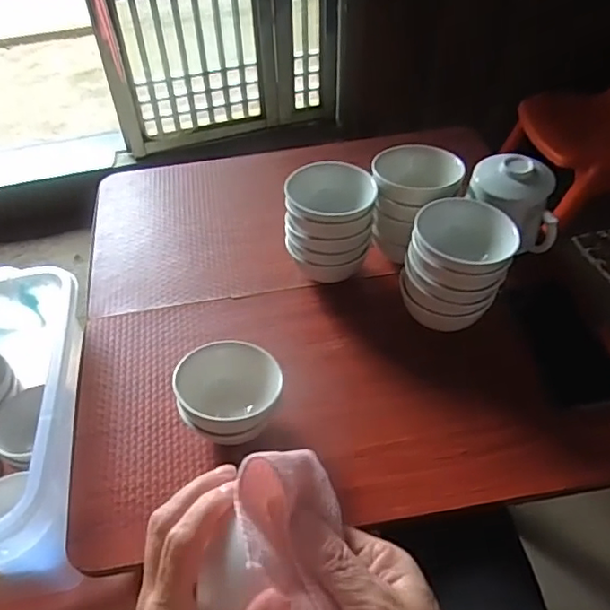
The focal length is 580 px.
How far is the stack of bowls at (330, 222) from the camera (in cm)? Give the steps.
Endpoints: (330, 161), (330, 283)
Real span ≈ 14.3 cm
Apparent span = 283 − 161 = 122 px
Depth = focal length × real span ÷ apparent span = 580 × 14.3 ÷ 122 = 68.0 cm
